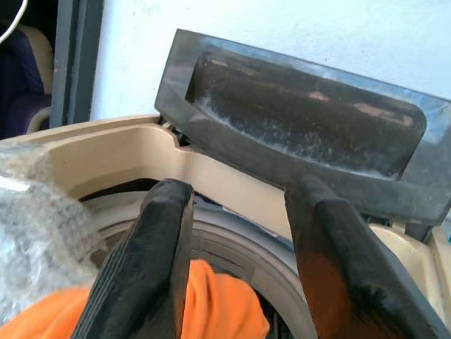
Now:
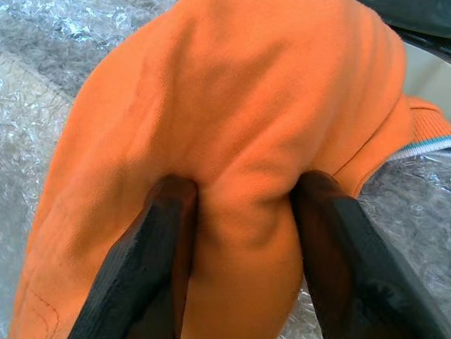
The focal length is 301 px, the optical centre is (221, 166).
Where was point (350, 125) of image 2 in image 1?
out of view
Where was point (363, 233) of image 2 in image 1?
on the gripper
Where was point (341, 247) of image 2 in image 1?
on the gripper
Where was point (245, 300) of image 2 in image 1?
out of view
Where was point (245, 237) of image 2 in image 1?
out of view
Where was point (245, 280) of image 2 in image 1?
out of view
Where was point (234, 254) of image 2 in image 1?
out of view
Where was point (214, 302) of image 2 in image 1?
out of view
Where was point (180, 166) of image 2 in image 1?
out of view
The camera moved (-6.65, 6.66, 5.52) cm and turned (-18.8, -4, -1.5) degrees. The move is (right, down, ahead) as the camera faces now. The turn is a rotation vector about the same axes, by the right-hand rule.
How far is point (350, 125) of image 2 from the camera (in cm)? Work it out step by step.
Match in image 1: out of view, so can't triangulate
Estimated depth: about 9.5 cm
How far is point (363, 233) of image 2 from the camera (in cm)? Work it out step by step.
Match in image 1: it moves with the camera, so can't triangulate
Estimated depth: about 6.4 cm
